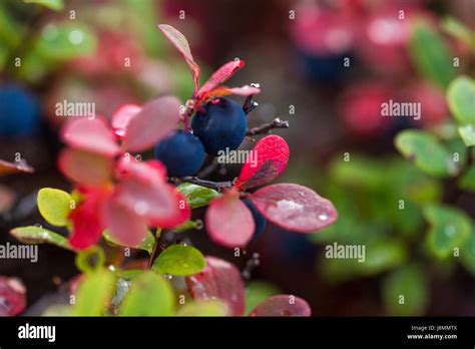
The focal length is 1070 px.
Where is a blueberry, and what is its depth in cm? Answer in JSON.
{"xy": [220, 125], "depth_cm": 16.1}
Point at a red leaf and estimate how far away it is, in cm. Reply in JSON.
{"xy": [295, 208], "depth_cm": 15.9}
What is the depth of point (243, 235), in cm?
14.9
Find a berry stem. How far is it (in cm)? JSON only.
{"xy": [268, 127], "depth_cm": 16.9}
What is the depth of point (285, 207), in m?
0.16
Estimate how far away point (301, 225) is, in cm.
15.5
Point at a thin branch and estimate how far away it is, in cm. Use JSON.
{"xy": [204, 183], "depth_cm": 16.4}
